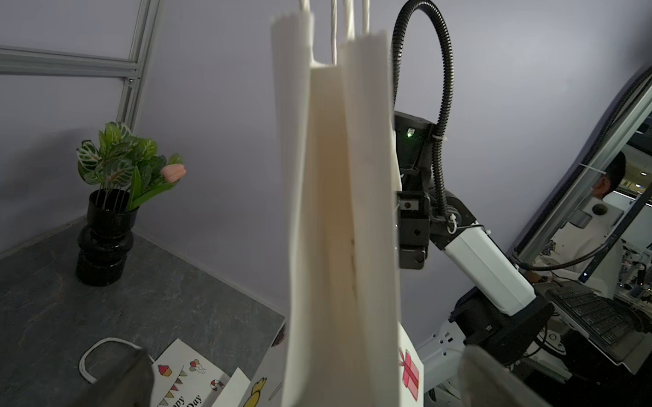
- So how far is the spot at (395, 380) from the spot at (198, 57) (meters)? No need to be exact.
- Around 0.80 m.
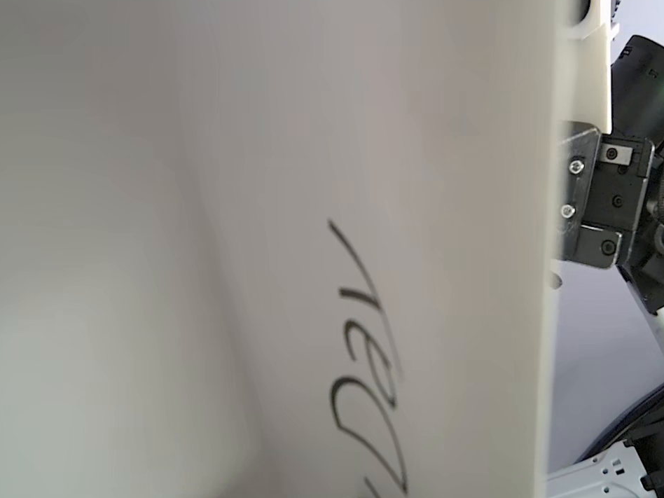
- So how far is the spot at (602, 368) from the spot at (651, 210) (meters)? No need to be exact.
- Around 0.50 m.
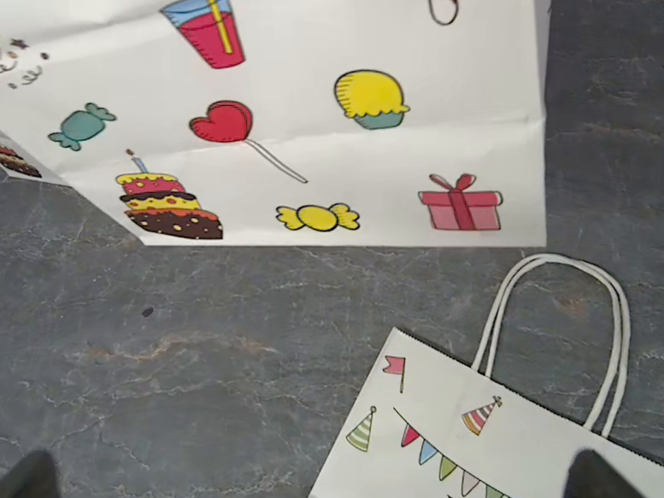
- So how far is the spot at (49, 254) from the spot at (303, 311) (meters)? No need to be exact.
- Around 0.27 m.
